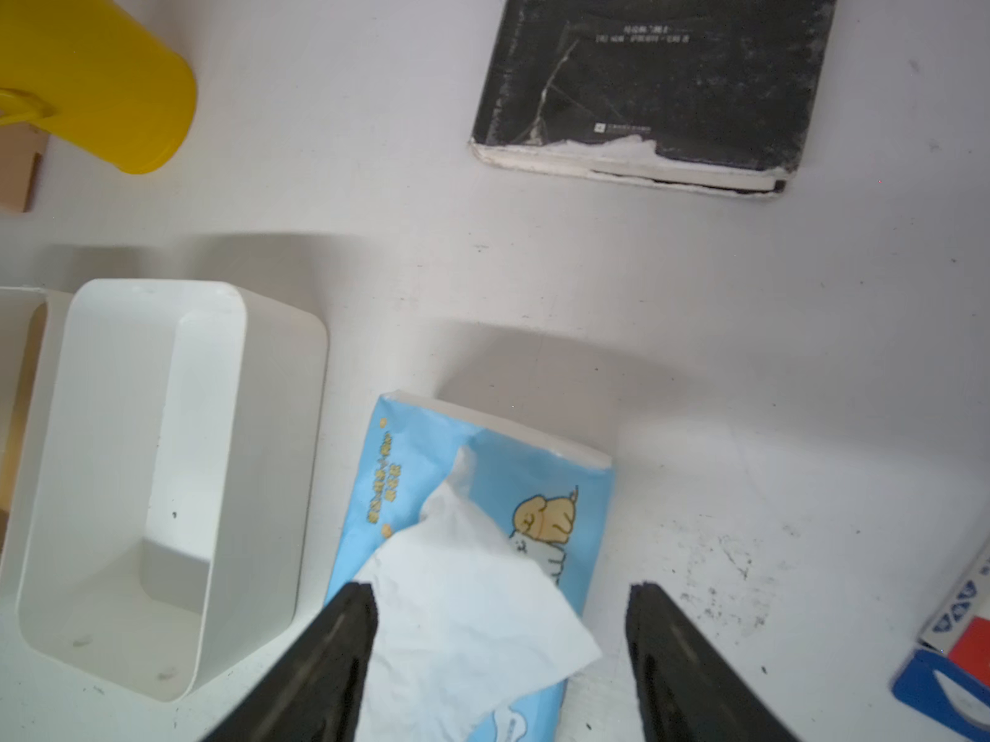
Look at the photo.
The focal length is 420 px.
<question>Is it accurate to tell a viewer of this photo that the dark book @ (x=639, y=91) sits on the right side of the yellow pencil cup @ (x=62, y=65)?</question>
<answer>yes</answer>
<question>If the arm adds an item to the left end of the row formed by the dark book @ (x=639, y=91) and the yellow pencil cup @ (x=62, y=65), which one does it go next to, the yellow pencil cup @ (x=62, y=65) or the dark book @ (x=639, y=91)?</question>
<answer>the yellow pencil cup</answer>
